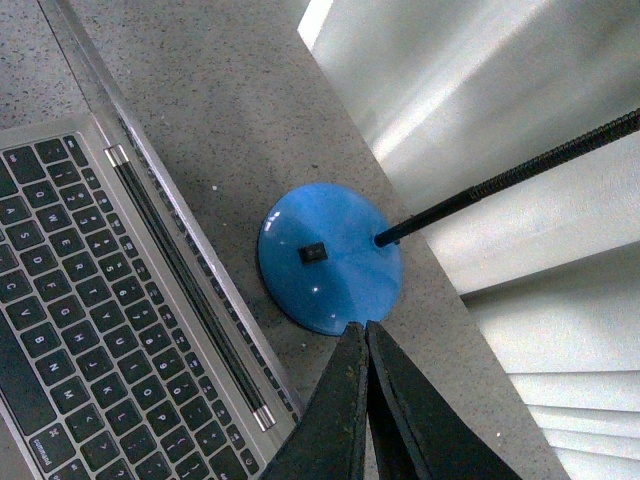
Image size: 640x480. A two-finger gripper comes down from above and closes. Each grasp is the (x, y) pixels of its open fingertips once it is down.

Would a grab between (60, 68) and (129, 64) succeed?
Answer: No

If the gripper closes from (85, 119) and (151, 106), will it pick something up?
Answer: No

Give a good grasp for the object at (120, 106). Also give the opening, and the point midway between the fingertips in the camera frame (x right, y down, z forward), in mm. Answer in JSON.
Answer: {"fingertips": [[162, 242], [204, 226]], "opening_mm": 33, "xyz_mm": [-100, -8, 293]}

